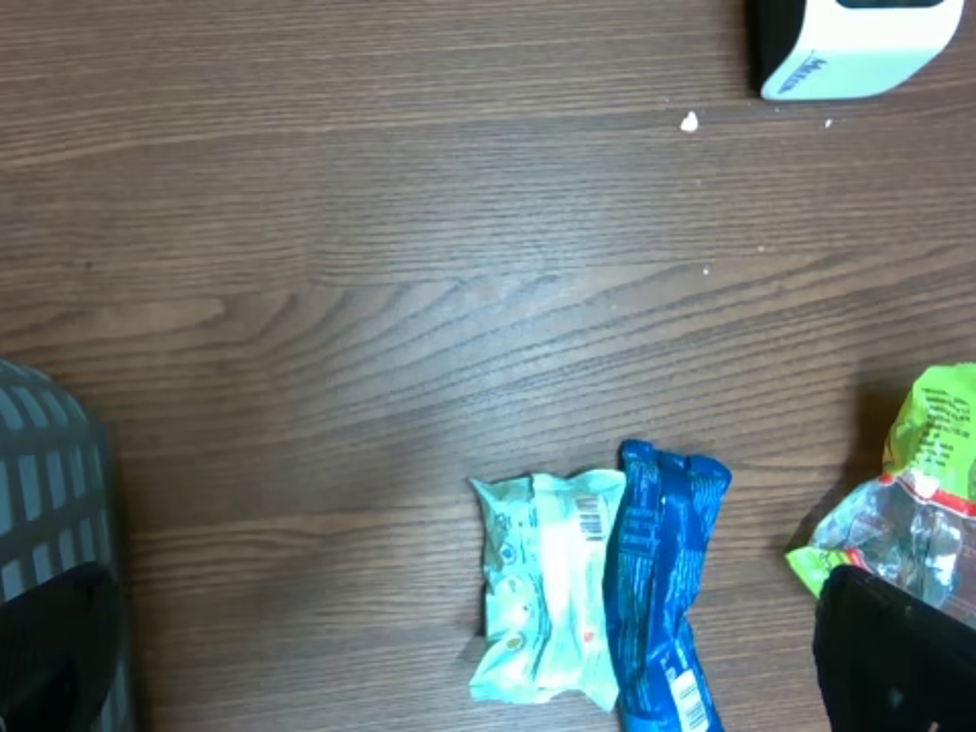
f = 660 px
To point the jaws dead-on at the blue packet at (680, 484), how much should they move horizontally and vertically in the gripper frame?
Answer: 12.2 cm to the right, 14.5 cm down
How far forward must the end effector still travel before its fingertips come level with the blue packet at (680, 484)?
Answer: 22.7 cm
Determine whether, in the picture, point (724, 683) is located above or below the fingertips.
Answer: below
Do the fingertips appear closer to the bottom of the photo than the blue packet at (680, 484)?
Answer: yes
